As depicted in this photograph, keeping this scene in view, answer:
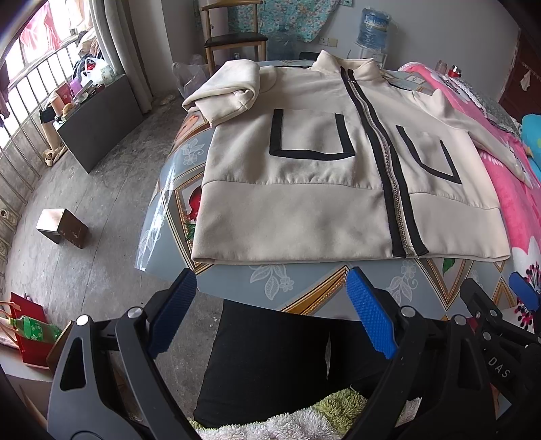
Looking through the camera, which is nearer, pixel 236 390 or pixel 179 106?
pixel 236 390

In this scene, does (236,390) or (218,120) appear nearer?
(236,390)

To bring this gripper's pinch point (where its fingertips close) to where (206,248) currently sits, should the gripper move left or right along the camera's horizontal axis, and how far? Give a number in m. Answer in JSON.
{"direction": "left", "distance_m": 0.064}

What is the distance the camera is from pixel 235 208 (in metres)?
0.221

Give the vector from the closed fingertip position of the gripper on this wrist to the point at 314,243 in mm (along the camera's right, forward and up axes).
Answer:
(42, 71, 8)

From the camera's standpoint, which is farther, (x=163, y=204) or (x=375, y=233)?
(x=163, y=204)

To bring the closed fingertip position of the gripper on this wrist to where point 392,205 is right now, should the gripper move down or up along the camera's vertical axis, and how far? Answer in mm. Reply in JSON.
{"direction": "up", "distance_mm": 47}

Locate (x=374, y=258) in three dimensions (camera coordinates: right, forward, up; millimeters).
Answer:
(106, 193, -44)

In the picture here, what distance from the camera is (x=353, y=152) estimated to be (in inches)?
10.65

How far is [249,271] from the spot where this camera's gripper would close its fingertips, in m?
0.078

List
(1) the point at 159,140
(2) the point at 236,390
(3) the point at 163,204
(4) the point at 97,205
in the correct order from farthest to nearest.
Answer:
(1) the point at 159,140, (4) the point at 97,205, (3) the point at 163,204, (2) the point at 236,390

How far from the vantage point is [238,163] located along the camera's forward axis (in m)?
0.250

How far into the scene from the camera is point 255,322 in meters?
0.214

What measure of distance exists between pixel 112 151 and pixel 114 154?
51mm

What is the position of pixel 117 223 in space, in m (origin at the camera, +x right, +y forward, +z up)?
(-0.724, 0.780, -0.038)

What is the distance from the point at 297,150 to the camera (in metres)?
0.279

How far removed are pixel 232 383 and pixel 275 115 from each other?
0.398m

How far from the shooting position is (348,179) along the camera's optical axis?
0.238 metres

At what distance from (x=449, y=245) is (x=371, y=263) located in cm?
12.4

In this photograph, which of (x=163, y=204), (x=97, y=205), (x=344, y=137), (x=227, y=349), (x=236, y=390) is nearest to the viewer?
(x=236, y=390)

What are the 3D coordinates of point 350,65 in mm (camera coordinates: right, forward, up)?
(229, 458, 438)

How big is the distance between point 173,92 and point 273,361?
1.869 m

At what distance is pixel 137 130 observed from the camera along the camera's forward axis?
1132 mm

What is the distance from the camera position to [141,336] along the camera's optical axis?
0.056m

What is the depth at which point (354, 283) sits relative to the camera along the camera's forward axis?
0.331 feet

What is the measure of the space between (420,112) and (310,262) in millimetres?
472

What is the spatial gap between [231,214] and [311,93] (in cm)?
32.7
